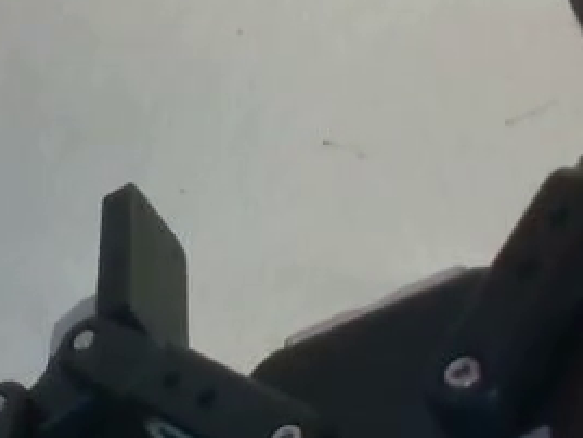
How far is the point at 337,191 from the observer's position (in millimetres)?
496

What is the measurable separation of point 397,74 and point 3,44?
0.449 feet

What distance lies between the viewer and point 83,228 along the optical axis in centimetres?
48.1

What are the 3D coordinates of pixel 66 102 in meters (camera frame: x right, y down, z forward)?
(-0.076, -0.039, 0.445)

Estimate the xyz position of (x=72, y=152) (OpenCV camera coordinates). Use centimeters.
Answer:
(-7.7, -2.3, 45.8)

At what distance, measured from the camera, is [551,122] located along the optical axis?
497 mm

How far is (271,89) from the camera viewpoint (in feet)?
1.508

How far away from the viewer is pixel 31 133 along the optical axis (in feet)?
1.474

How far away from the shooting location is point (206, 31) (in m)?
0.439

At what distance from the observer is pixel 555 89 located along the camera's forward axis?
1.601 feet

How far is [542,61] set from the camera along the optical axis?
478 millimetres

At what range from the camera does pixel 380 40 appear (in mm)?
456

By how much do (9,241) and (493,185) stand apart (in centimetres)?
18.4

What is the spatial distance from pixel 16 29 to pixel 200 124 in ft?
0.245

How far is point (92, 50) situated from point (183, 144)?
0.169 ft

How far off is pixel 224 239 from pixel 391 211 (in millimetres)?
65

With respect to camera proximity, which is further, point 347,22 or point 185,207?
point 185,207

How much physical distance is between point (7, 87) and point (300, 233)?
0.130m

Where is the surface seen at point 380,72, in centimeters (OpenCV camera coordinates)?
(3.1, -5.1, 46.5)

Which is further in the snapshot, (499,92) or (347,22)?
(499,92)
